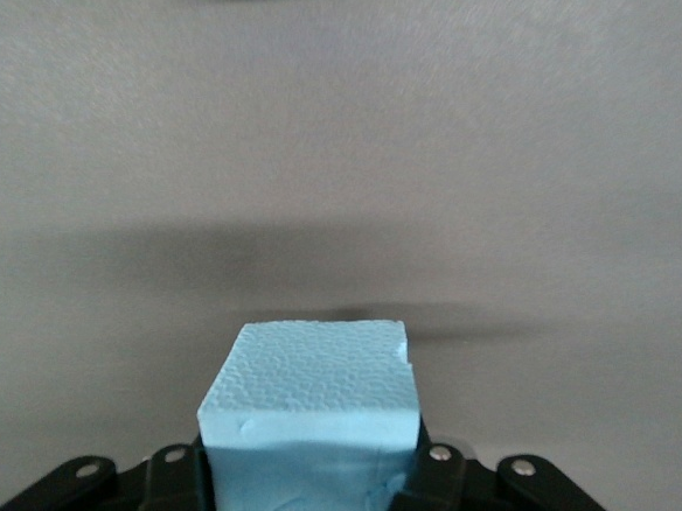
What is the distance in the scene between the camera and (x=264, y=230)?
0.205 metres

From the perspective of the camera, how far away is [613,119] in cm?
18.6

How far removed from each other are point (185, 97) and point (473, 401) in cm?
19.5

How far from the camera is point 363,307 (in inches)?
8.35

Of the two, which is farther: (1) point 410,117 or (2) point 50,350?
(2) point 50,350

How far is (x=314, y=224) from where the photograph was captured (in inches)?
8.01

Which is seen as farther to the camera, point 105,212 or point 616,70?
point 105,212

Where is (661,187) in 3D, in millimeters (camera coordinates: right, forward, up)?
(137, 192, 29)

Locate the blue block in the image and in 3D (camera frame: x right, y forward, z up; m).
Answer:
(311, 427), at (-0.008, 0.116, -0.044)

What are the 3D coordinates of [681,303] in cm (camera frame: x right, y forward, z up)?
(15.5, 20.4, -2.2)

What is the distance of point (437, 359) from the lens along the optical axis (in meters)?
0.217

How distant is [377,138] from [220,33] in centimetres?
7.8

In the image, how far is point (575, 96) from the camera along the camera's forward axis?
185 millimetres

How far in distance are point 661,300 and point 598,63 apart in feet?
0.358

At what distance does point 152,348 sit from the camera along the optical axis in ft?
0.734

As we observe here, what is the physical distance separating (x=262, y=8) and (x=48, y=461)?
25.7cm

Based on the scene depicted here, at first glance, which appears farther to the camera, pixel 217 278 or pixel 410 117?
pixel 217 278

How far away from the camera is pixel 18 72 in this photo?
0.194 meters
